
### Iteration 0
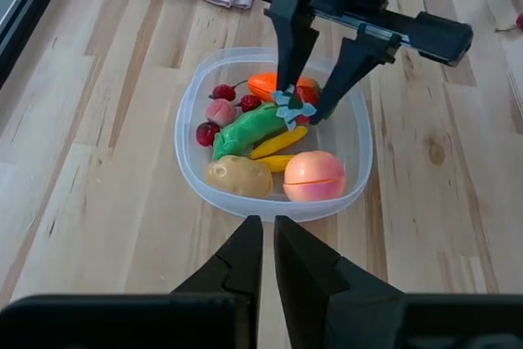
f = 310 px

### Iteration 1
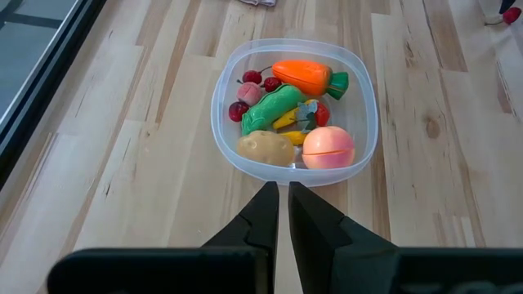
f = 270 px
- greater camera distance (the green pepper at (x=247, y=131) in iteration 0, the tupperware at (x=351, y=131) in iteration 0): The tupperware.
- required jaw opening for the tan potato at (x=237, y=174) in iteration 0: 3.3 cm.
